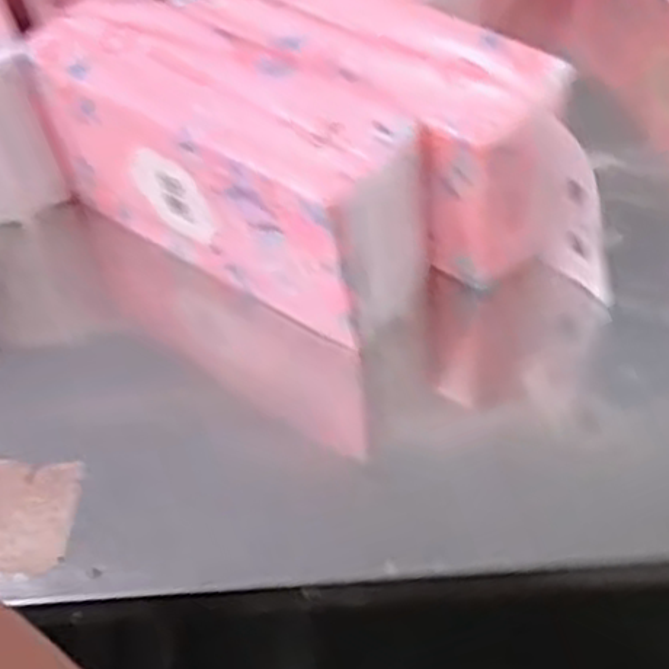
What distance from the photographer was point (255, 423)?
736mm

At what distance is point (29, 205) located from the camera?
738mm

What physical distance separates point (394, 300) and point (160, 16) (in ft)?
0.758

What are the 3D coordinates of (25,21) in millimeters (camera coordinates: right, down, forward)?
(-196, -199, 698)

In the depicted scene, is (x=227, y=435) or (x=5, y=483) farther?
(x=227, y=435)

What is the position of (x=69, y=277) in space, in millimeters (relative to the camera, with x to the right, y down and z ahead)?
(-188, -39, 763)

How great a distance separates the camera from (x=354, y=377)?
2.211ft

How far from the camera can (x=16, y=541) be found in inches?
23.46

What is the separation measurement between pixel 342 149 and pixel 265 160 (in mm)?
45

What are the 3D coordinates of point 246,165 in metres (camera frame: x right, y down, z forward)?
(-0.047, -0.091, 0.584)

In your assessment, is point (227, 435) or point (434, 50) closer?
point (434, 50)

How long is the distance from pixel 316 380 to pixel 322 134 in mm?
171

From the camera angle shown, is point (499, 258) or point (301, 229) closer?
point (301, 229)

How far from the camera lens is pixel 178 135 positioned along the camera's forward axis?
607 millimetres

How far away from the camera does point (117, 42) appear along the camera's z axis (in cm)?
65.8

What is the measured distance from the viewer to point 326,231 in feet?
1.908

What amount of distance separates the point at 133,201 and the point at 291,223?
6.02 inches

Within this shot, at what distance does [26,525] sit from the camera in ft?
1.957

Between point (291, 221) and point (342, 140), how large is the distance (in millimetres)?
54

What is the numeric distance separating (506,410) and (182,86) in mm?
309

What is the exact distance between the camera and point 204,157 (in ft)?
1.993
